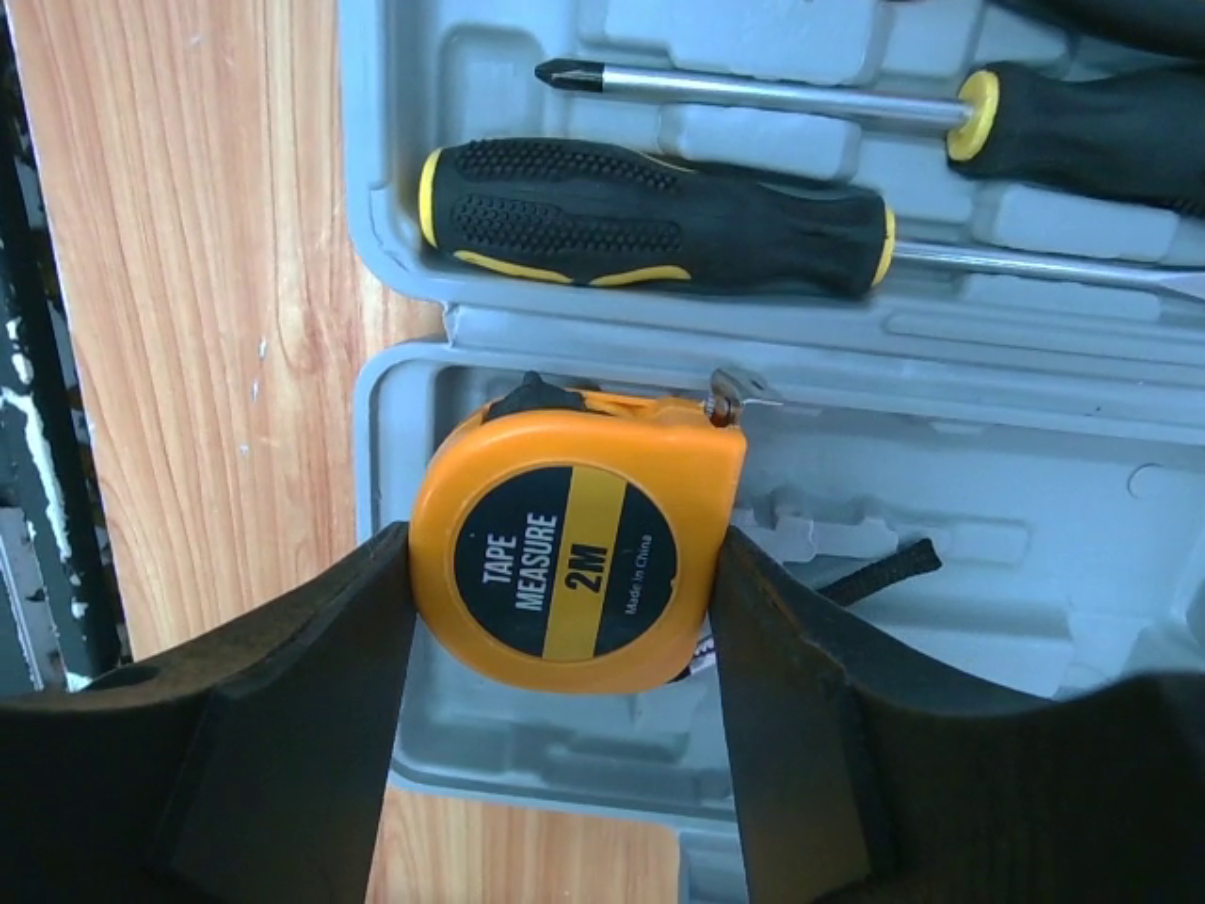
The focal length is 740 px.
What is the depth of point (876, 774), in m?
0.06
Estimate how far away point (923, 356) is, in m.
0.14
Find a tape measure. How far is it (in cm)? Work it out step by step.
Location: (571, 516)
Endpoints: (414, 514), (716, 556)
Apparent size = sqrt((716 - 414)**2 + (556 - 514)**2) = 305 px
True size ~ 5.4 cm
Depth = focal length * true size / apparent size = 740 * 5.4 / 305 = 13.1 cm
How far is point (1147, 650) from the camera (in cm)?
17.5
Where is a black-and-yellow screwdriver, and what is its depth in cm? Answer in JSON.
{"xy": [567, 211], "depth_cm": 12.5}
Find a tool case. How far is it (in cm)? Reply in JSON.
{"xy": [1006, 419], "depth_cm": 14.3}
